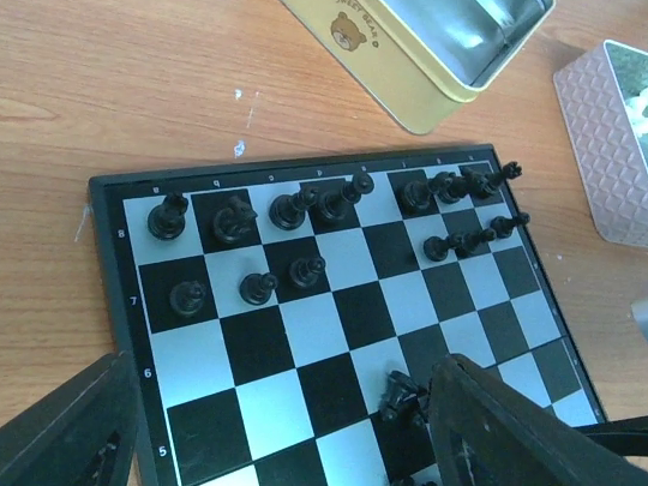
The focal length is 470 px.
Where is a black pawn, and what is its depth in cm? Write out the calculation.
Pixel: (288, 209)
Edge pixels: (278, 226), (303, 188)
Size in pixels = √((303 − 278)² + (226 − 188)²) = 45 px
True size ≈ 2.4 cm
Distance = focal length × true size / size in pixels = 470 × 2.4 / 45 = 25.1 cm
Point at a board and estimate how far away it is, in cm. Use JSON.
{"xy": [262, 395], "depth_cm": 21.5}
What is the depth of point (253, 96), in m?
0.295
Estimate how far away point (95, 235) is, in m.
0.216
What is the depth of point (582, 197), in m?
0.394
